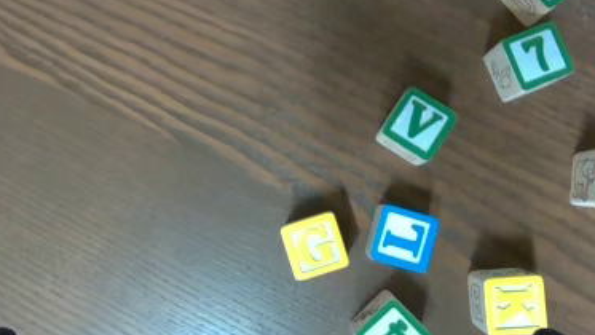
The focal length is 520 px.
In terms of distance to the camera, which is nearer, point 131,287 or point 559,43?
point 559,43

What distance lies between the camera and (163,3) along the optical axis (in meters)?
0.319

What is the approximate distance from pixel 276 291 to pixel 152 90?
14.4cm

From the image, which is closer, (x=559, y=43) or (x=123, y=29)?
(x=559, y=43)

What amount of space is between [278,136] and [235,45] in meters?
0.062

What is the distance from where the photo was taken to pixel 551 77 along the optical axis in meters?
0.278

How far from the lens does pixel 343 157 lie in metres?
0.309

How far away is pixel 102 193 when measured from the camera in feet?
1.022

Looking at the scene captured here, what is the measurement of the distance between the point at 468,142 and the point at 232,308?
0.169 m

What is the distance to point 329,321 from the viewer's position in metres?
0.302

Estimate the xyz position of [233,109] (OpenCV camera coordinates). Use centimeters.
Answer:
(-3.9, -3.5, 31.3)

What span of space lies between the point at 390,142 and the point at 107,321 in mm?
198

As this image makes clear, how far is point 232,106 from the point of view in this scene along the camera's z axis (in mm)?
313

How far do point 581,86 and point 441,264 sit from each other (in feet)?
0.426

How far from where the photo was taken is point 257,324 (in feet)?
0.995

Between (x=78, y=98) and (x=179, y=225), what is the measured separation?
10.2 cm

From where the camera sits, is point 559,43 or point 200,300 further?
point 200,300

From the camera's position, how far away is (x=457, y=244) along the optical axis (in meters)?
0.303

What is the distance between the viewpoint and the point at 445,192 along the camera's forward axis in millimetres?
306

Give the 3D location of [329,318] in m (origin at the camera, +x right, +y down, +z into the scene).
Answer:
(0.018, 0.088, 0.302)

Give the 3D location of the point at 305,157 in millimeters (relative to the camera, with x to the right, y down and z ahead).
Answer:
(4, -6, 309)
